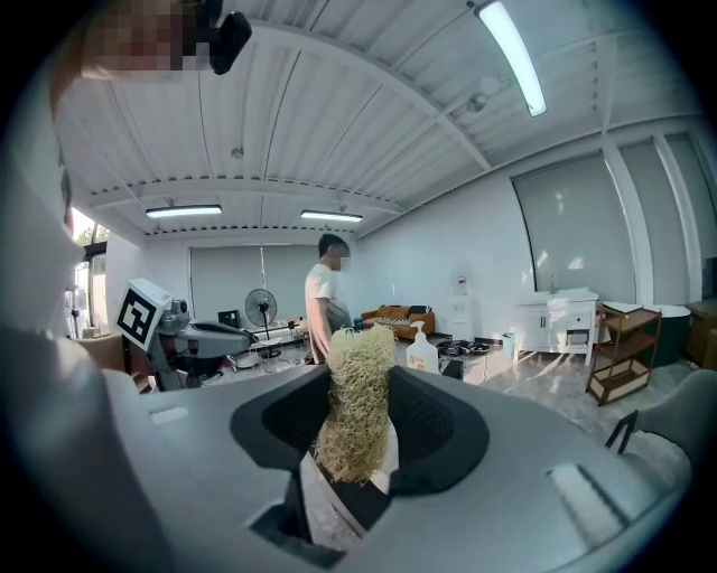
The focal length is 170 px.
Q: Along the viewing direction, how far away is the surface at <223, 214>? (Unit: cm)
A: The depth is 253.8 cm.
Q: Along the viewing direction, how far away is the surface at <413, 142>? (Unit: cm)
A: The depth is 165.6 cm.
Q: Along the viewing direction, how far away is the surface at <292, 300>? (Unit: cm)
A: The depth is 403.5 cm.
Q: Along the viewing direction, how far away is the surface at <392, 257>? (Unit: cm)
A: The depth is 396.3 cm.
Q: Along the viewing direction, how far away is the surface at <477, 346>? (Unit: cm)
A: The depth is 215.5 cm.
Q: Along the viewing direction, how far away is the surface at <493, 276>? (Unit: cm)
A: The depth is 221.9 cm.
